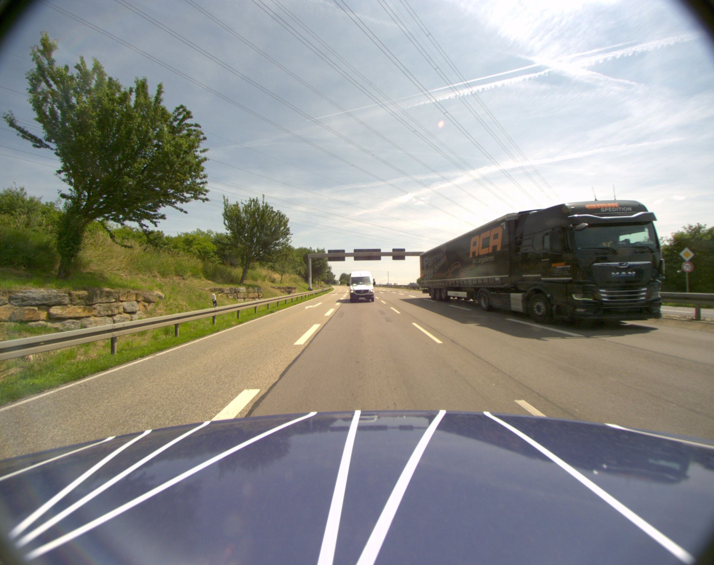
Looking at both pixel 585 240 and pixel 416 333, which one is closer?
pixel 416 333

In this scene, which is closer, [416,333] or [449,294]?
[416,333]

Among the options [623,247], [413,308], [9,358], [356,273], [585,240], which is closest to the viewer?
[9,358]

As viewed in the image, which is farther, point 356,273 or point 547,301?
point 356,273

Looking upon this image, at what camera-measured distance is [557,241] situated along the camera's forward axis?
712cm

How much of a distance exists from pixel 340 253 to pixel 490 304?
33533 millimetres

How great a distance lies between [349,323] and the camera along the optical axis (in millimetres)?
10229

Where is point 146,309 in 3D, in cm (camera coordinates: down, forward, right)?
(94, 976, -825)

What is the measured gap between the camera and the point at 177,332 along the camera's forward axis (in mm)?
9438

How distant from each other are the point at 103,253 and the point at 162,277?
9.46ft

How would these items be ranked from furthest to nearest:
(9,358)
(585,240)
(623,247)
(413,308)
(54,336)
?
(413,308), (585,240), (623,247), (54,336), (9,358)

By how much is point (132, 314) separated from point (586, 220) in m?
14.4

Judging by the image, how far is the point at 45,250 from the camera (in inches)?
338

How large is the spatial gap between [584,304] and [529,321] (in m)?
2.77

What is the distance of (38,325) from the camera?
627cm

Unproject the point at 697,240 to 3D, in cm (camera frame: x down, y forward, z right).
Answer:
(-553, 3120, 4217)

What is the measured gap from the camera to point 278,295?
1024 inches

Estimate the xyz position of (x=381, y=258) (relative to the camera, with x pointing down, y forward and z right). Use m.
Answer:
(-4.71, 44.29, 4.07)

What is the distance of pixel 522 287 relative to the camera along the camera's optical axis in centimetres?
899

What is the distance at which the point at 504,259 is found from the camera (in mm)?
9798

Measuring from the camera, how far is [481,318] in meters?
10.6

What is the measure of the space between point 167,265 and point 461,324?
607 inches

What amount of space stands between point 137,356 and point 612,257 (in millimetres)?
12411
